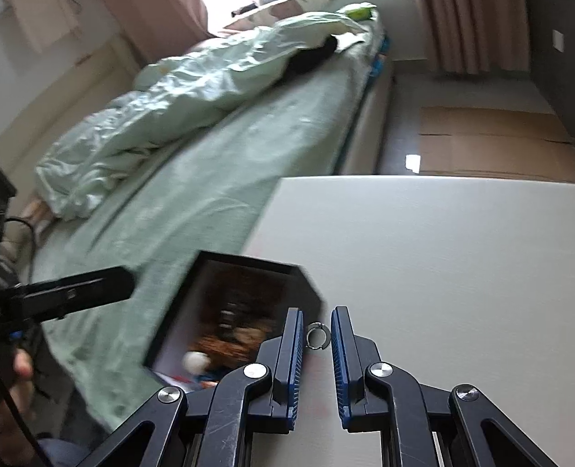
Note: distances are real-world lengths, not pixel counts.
The segment joining the spot at (206,13) and the spot at (507,114) has a length of 1768 mm.
The distance between the lens and the spot at (394,224) is 243 mm.
As the crow flies, the spot at (394,224) to the spot at (373,318) is 91 mm.
Comparing the spot at (206,13) and the spot at (482,260), the more distant object is the spot at (206,13).
The spot at (150,84) has a depth from the camera of 1201 mm.
Seen from the camera, the spot at (373,318) lies at a depth of 198 mm.
